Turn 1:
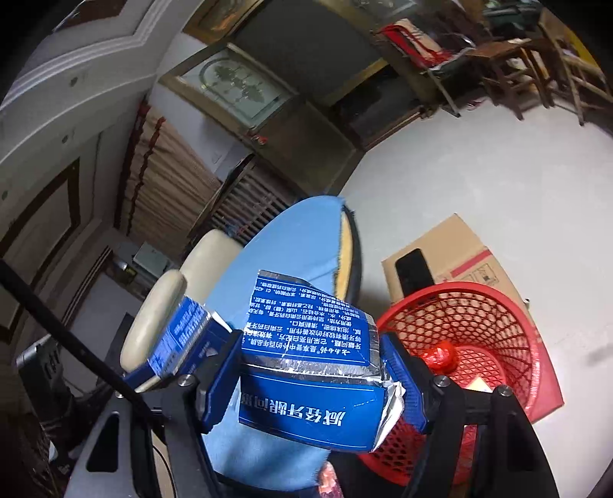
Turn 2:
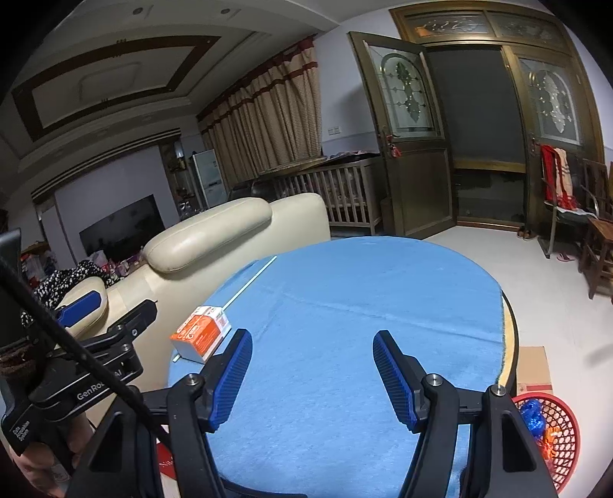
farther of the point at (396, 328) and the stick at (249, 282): stick at (249, 282)
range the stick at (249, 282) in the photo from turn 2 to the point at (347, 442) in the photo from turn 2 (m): 0.66
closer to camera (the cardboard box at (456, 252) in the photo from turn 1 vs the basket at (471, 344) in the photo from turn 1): basket
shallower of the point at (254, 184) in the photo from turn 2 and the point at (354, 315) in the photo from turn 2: point at (354, 315) in the photo from turn 2
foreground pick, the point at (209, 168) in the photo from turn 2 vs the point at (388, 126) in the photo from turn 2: point at (388, 126) in the photo from turn 2
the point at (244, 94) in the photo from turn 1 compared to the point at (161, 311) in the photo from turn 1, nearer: point at (161, 311) in the photo from turn 1
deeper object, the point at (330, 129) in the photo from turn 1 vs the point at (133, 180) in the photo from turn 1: point at (133, 180) in the photo from turn 1
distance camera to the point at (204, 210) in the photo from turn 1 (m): 2.57
